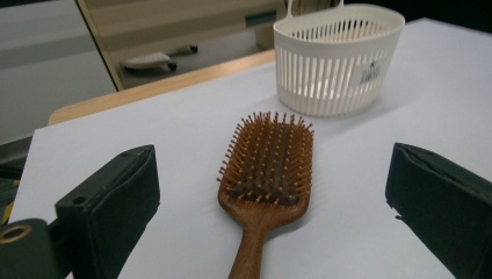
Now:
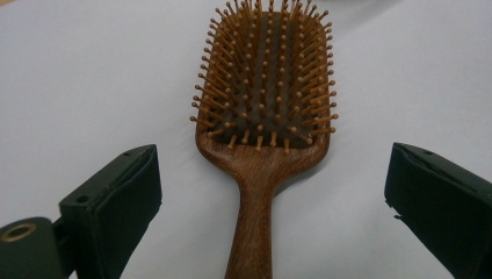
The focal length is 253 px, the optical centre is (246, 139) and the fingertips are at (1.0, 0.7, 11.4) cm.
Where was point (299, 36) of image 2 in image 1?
[290, 136]
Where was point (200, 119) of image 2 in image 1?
[223, 181]
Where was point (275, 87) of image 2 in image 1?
[272, 163]
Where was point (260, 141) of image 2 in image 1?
[260, 198]
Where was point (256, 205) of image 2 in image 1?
[252, 239]
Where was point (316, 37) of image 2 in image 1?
[301, 138]
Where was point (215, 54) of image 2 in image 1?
[237, 143]
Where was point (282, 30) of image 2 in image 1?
[279, 132]
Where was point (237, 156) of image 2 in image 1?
[243, 207]
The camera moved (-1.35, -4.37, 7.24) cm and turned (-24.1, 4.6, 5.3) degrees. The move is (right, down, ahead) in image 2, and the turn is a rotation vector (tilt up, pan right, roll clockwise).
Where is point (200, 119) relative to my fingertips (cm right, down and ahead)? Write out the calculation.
In image 1: (223, 181)
Lens distortion: small
Without the rotation = (223, 181) rotated by (24.1, -4.6, -5.3) degrees = (200, 76)
Parallax in y = 76 - 119 = -43 px
Pixels from centre = 76 - 139 = -63 px
Depth = (focal length × move down - pixels from centre × move ahead) / parallax = (253 × (-4.37) - (-63) × 7.24) / (-43) = (-1105.61 - (-456.12)) / (-43) = -649.49 / (-43) = 15.1 cm
Right of the camera = (x - centre x) × depth / focal length = (200 - 246) × 15.1 / 253 = -2.7 cm
Down from the camera = (y - centre y) × depth / focal length = (119 - 139) × 15.1 / 253 = -1.2 cm
Offset = (right, down, depth) - fingertips = (-2.7, -1.2, 15.1) - (1.0, 0.7, 11.4) = (-3.7, -1.9, 3.7) cm
If I closed now, would that point be between the fingertips? no
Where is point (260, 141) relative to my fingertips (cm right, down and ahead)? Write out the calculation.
In image 1: (260, 198)
Lens distortion: small
Without the rotation = (260, 198) rotated by (24.1, -4.6, -5.3) degrees = (240, 89)
Parallax in y = 89 - 141 = -52 px
Pixels from centre = 89 - 139 = -50 px
Depth = (focal length × move down - pixels from centre × move ahead) / parallax = (253 × (-4.37) - (-50) × 7.24) / (-52) = (-1105.61 - (-362)) / (-52) = -743.61 / (-52) = 14.3 cm
Right of the camera = (x - centre x) × depth / focal length = (260 - 246) × 14.3 / 253 = 0.8 cm
Down from the camera = (y - centre y) × depth / focal length = (141 - 139) × 14.3 / 253 = 0.1 cm
Offset = (right, down, depth) - fingertips = (0.8, 0.1, 14.3) - (1.0, 0.7, 11.4) = (-0.2, -0.6, 2.9) cm
If I closed now, would that point be between the fingertips? no
